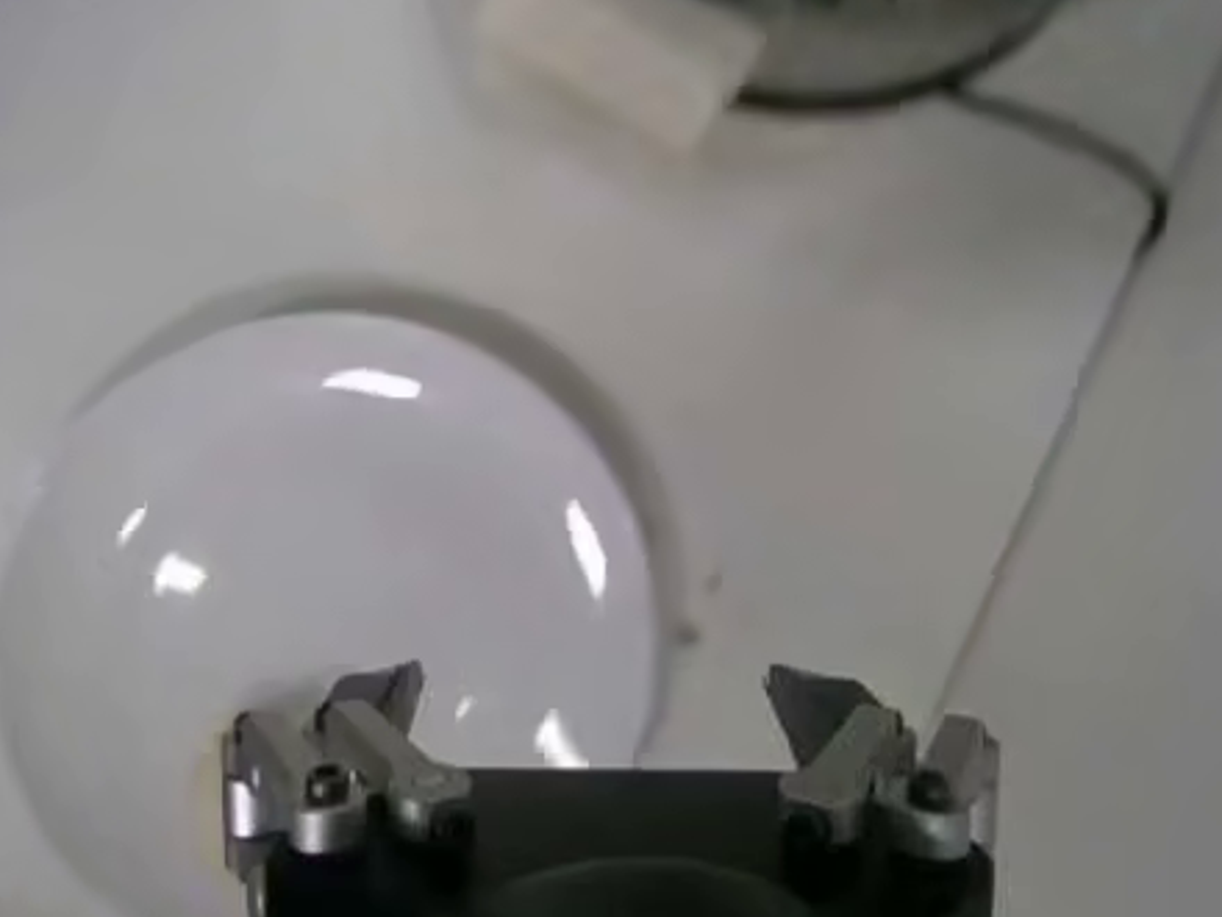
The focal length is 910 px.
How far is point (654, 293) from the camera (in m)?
0.468
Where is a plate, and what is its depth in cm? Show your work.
Location: (331, 504)
Endpoints: (12, 757), (601, 456)
Size in pixels = √((601 - 12)² + (757 - 456)²) = 661 px
Actual size ≈ 30.9 cm
Depth = focal length × actual size / size in pixels = 910 × 30.9 / 661 = 42.5 cm
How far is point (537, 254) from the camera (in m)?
0.459
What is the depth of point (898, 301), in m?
0.487
